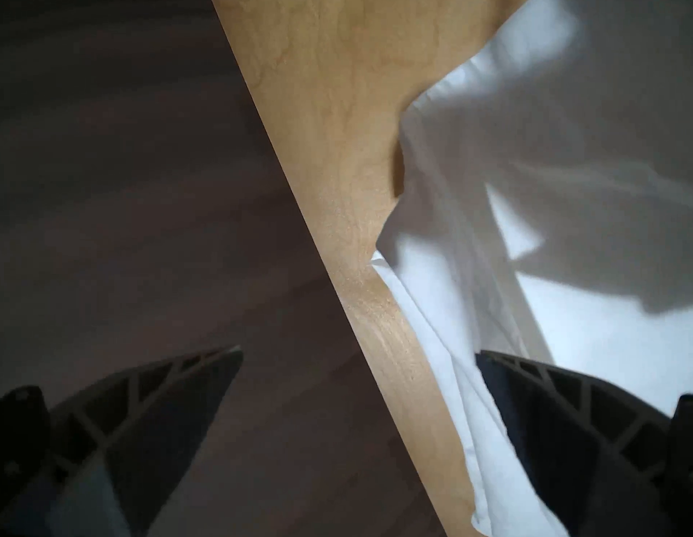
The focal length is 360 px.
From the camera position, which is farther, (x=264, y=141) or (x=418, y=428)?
(x=264, y=141)

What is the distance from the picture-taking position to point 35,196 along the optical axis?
0.540m

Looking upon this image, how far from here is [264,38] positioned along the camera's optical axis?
0.232 m

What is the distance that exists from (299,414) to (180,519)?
31.2 centimetres

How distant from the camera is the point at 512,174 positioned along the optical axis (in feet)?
0.461

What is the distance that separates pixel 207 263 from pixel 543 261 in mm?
672

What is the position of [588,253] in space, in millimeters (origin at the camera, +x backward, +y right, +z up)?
(-133, 98, 6)

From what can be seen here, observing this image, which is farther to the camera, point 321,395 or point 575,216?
point 321,395

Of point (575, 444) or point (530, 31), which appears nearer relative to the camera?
point (575, 444)

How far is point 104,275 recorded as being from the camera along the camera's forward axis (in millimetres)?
597

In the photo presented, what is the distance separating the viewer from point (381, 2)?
0.518 feet

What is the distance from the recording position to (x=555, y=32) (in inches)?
4.15

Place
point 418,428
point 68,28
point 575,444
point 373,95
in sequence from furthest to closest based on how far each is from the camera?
point 68,28, point 418,428, point 373,95, point 575,444

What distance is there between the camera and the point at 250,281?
76.1 cm

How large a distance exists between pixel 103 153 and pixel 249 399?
55.9 centimetres

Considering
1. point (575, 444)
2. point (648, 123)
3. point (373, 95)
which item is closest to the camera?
point (575, 444)

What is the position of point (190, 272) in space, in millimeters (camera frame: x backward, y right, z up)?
(-686, -308, -9)

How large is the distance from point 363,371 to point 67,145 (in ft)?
2.661

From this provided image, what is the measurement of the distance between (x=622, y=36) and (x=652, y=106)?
0.025 m

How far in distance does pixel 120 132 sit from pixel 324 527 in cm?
96.0

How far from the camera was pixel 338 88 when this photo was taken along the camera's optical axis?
0.201 m

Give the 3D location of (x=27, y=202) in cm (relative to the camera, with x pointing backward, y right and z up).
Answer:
(-53.1, -55.2, 11.0)

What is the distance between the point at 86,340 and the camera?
0.568 metres
